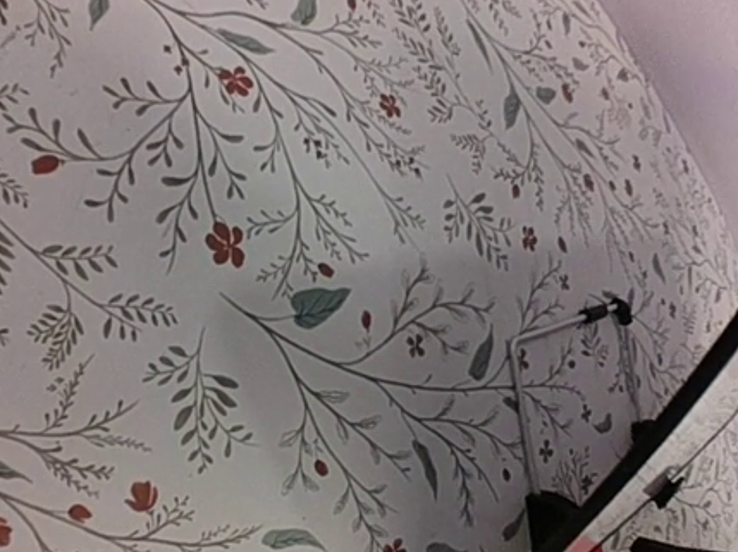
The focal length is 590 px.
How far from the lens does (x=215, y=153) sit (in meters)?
0.237

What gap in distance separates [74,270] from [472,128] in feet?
0.799

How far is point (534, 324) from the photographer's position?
35.6 centimetres

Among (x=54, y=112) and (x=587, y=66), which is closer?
(x=54, y=112)

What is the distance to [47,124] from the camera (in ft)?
0.635

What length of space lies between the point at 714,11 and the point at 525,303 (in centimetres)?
41.3

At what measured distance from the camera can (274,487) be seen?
22.9cm

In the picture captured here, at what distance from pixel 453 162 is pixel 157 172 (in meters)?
0.174

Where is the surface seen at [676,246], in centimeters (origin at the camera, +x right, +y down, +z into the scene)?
(30.8, -3.3, 53.3)

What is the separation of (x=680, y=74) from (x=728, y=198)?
20.3 centimetres

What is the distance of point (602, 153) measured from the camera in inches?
17.88

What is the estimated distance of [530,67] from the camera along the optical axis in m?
0.406

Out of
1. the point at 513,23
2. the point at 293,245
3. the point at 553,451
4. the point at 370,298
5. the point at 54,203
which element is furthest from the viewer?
the point at 513,23

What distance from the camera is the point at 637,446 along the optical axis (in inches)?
5.65

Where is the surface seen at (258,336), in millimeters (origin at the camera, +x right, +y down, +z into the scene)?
(-45, 24, 237)

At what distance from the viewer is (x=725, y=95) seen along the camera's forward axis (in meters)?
0.561

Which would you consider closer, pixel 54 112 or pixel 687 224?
pixel 54 112

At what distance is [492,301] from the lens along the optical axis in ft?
1.090

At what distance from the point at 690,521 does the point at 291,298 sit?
1.593 ft

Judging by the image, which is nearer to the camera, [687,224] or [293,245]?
[293,245]

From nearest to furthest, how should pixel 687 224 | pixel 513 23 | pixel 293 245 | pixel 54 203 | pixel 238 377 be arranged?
1. pixel 54 203
2. pixel 238 377
3. pixel 293 245
4. pixel 513 23
5. pixel 687 224

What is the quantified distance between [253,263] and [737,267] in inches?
27.08

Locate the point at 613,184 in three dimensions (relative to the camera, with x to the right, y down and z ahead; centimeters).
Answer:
(20.2, -7.8, 45.7)
